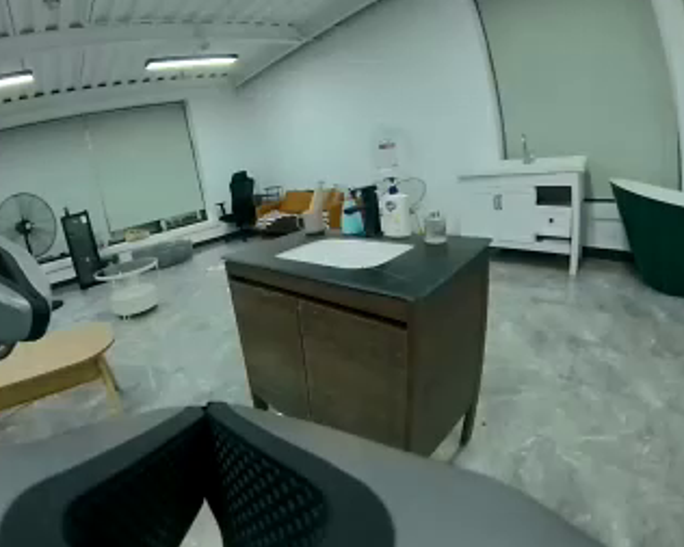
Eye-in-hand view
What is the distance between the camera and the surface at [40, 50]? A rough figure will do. 176 centimeters
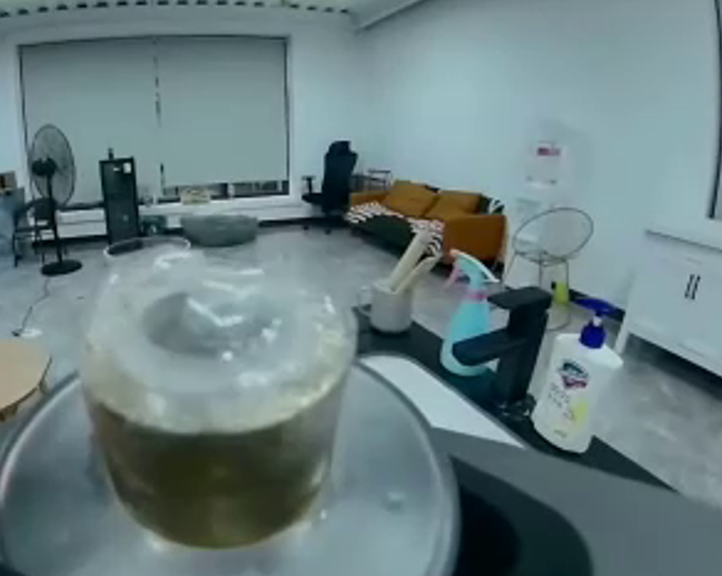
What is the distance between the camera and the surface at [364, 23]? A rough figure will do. 444 centimeters
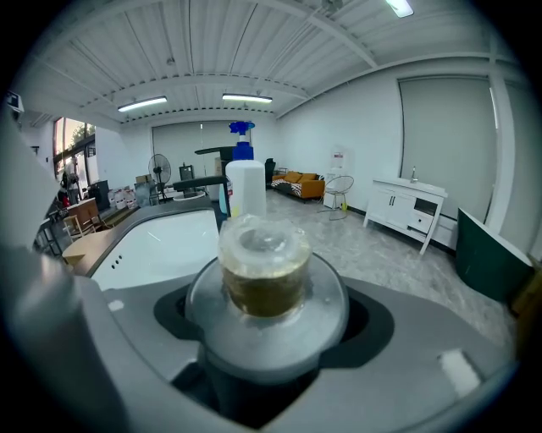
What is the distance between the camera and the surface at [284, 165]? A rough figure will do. 463 centimeters
